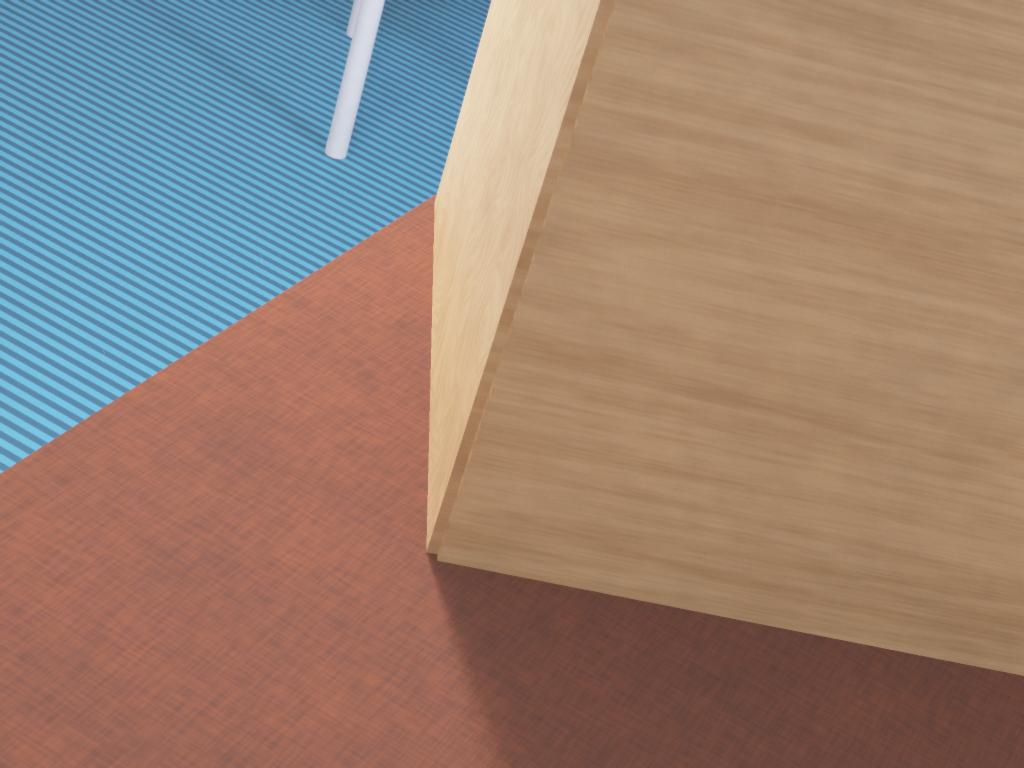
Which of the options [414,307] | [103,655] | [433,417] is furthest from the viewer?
[414,307]

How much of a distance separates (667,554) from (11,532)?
0.222 metres

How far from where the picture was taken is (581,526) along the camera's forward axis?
66.3cm

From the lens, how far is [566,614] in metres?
0.664

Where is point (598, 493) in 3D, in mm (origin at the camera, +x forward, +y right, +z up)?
(655, 30, -37)

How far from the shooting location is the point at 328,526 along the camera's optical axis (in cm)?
66.9

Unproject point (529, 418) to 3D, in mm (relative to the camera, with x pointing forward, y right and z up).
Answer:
(637, 6, -11)

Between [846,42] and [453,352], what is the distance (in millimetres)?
210

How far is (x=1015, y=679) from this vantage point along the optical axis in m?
0.703

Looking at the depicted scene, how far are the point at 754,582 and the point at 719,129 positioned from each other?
0.587ft

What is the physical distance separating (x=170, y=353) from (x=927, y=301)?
1481 mm

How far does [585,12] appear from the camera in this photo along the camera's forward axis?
0.580 meters

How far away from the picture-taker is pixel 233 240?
2231 millimetres

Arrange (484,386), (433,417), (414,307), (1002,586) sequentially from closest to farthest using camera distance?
(484,386) → (1002,586) → (433,417) → (414,307)

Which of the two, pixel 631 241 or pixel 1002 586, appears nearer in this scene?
pixel 631 241

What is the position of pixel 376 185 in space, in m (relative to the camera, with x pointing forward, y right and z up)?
(2.434, -0.172, 0.252)

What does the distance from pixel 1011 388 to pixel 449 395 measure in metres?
0.198

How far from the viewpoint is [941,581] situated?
2.231ft

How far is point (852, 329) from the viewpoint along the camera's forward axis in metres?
0.620

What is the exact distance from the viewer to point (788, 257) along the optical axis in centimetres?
60.4

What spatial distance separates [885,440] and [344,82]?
184.0 centimetres

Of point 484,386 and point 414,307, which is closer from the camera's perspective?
point 484,386

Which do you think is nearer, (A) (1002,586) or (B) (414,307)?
(A) (1002,586)
